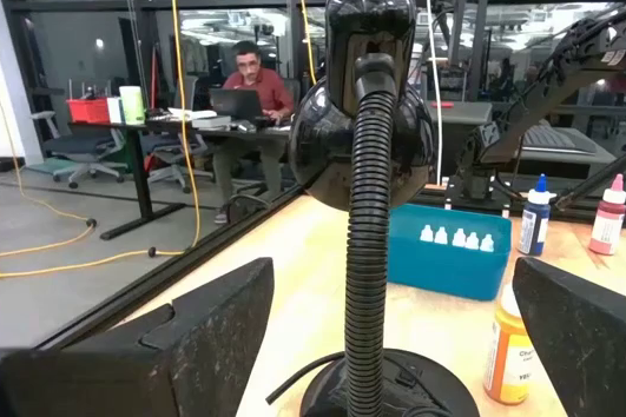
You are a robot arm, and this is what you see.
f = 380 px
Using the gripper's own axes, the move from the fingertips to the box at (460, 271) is 0.101 m to the right, 0.163 m down and 0.294 m forward.
